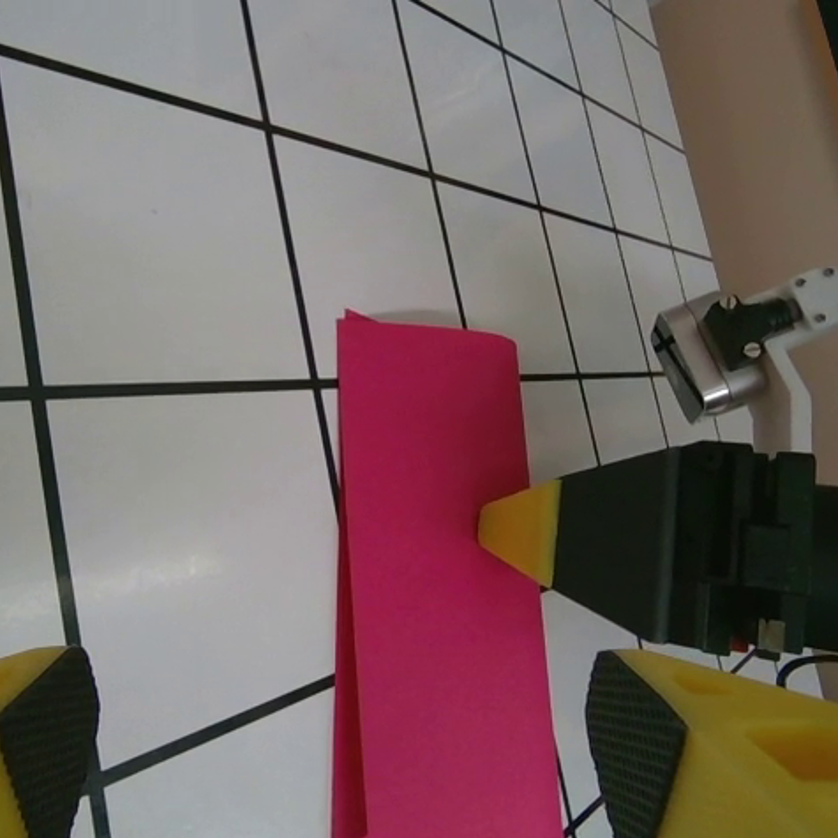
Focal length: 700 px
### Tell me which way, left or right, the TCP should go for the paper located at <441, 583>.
right

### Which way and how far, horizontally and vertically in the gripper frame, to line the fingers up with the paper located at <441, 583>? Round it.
It's 0.04 meters right and 0.09 meters down in the gripper's frame.

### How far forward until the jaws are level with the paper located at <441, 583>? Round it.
About 0.14 meters along the axis.

